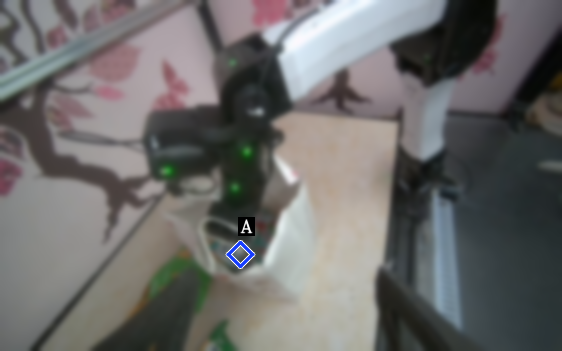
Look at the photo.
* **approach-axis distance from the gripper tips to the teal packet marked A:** 24.1 centimeters
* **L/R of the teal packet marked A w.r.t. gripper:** left
